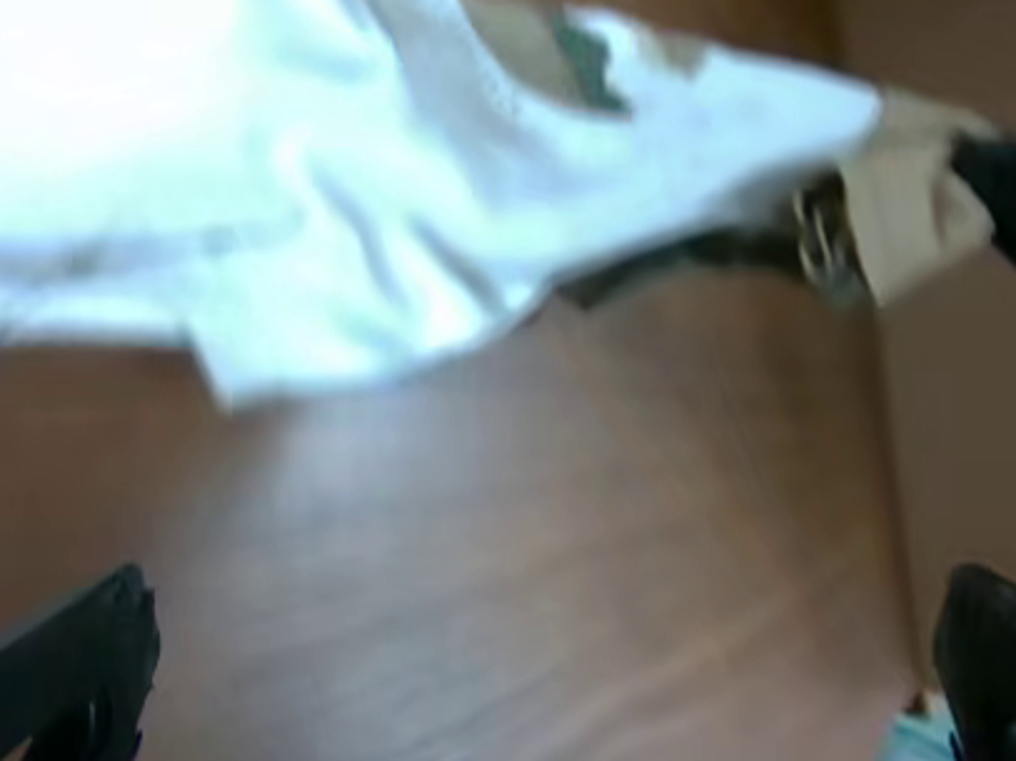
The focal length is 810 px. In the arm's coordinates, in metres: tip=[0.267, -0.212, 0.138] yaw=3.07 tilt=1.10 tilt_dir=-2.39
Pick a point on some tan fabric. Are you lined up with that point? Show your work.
Tan fabric: pixel (919, 218)
Going straight down, the gripper lands at: (7, 561)
Offset right in the image ~ 0.159 m
Offset up in the image ~ 0.098 m
Image right, in the arm's axes = (cos(yaw), sin(yaw)) = (cos(3.07), sin(3.07)) = (-0.997, 0.072)
Image up, in the arm's axes = (-sin(yaw), cos(yaw)) = (-0.072, -0.997)
Move = offset right * image right + offset up * image up = 0.159 * (-0.997, 0.072) + 0.098 * (-0.072, -0.997) = (-0.166, -0.086) m
Target = tip + move = (0.267, -0.212) + (-0.166, -0.086) = (0.101, -0.298) m
Length of the move = sqrt((-0.166)**2 + (-0.086)**2) = 0.187 m
Lined up (within 0.02 m)? 0.187 >= 0.02, so no
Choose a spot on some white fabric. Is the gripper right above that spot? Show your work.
White fabric: pixel (166, 103)
Going straight down, the gripper lands at: (7, 561)
Offset right in the image ~ 0.010 m
Offset up in the image ~ 0.114 m
Image right, in the arm's axes = (cos(yaw), sin(yaw)) = (cos(3.07), sin(3.07)) = (-0.997, 0.072)
Image up, in the arm's axes = (-sin(yaw), cos(yaw)) = (-0.072, -0.997)
Move = offset right * image right + offset up * image up = 0.010 * (-0.997, 0.072) + 0.114 * (-0.072, -0.997) = (-0.018, -0.113) m
Target = tip + move = (0.267, -0.212) + (-0.018, -0.113) = (0.249, -0.325) m
Length of the move = sqrt((-0.018)**2 + (-0.113)**2) = 0.114 m
Lined up (within 0.02 m)? 0.114 >= 0.02, so no
